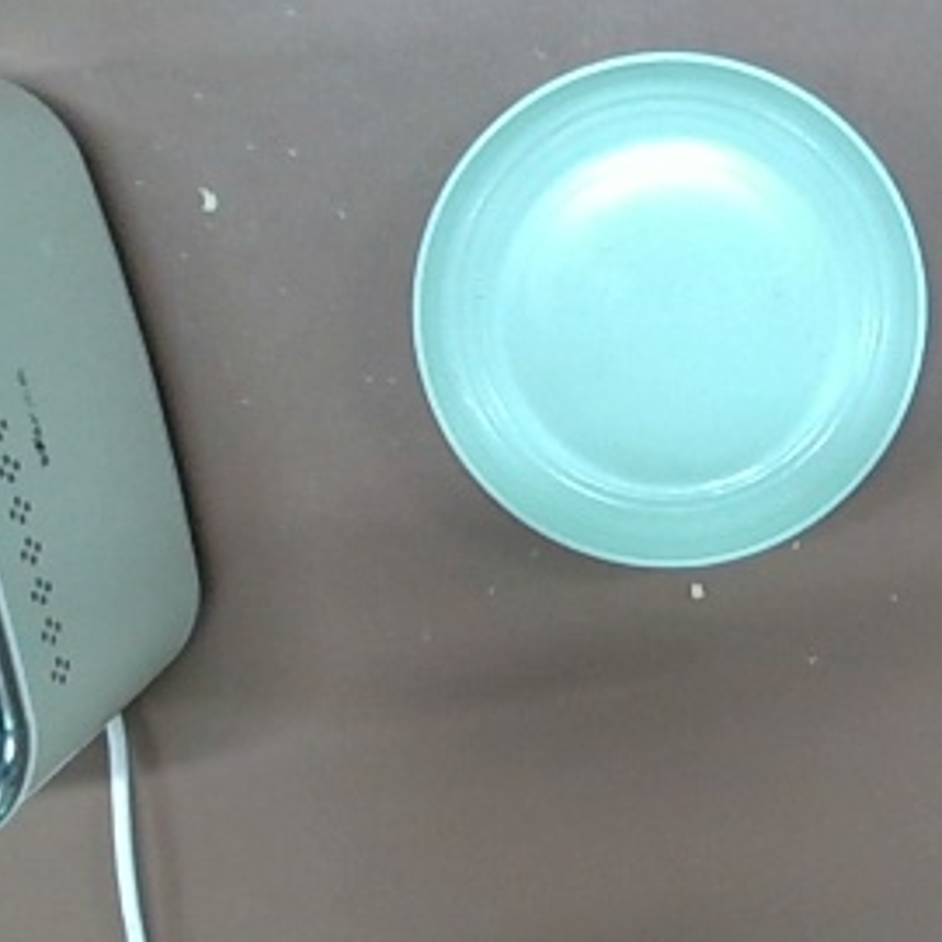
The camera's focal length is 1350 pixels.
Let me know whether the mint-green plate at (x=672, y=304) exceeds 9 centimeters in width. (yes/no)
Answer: yes
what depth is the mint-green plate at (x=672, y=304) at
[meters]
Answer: 0.538 meters
